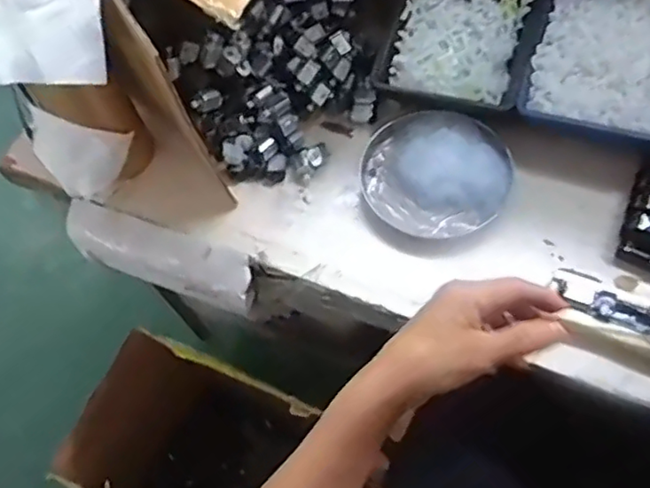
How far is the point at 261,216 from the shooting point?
60.8 cm

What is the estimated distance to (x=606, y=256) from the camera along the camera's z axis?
1.783ft

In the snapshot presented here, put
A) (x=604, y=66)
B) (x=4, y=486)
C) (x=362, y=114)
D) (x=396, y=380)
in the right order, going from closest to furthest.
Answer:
(x=396, y=380)
(x=604, y=66)
(x=362, y=114)
(x=4, y=486)

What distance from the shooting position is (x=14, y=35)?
1.479ft

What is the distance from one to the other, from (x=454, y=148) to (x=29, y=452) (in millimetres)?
1229

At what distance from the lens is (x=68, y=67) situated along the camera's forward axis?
1.537 ft

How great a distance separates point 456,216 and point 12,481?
3.995 feet

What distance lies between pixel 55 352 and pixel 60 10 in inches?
45.43

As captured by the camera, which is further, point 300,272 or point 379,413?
point 300,272

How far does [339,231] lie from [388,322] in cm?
10.0

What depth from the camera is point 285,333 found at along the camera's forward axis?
120.0 cm

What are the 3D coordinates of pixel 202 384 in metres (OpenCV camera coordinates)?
(-0.208, 0.240, 1.063)

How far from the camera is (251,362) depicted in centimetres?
123.0

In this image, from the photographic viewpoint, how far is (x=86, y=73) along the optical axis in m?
0.47

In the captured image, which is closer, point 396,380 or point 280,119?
point 396,380

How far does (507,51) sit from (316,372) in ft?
2.49

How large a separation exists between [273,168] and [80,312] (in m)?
1.01

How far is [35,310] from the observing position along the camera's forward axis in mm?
1435

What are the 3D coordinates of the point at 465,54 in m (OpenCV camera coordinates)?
(0.143, -0.193, 0.620)

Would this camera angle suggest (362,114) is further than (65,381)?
No

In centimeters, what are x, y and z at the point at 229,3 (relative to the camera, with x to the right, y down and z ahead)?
(-7.1, -18.0, 46.6)

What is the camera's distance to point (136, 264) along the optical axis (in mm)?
637

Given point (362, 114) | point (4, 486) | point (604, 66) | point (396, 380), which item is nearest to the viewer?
point (396, 380)
